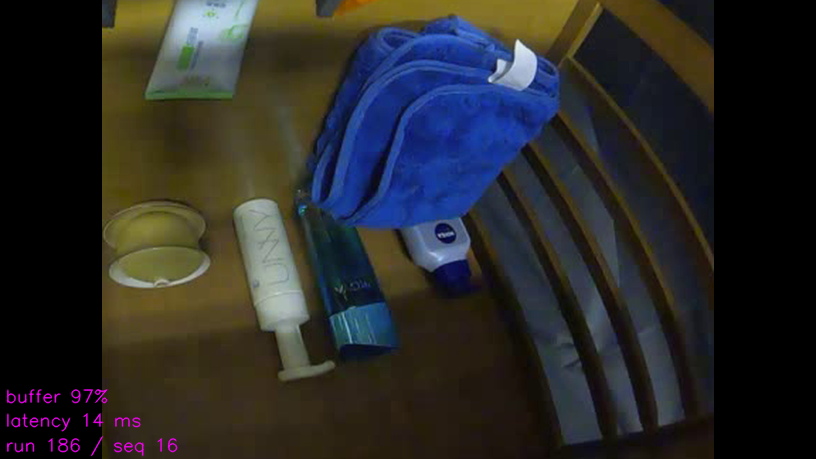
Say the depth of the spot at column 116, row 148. ~288mm
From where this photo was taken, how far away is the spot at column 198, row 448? ~346mm
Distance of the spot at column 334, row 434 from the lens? ~403mm
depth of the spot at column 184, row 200 ~394mm
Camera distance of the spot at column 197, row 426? ~355mm
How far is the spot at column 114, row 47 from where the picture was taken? ~208mm
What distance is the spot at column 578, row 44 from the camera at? ~371mm
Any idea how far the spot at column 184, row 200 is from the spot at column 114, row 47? ~212mm
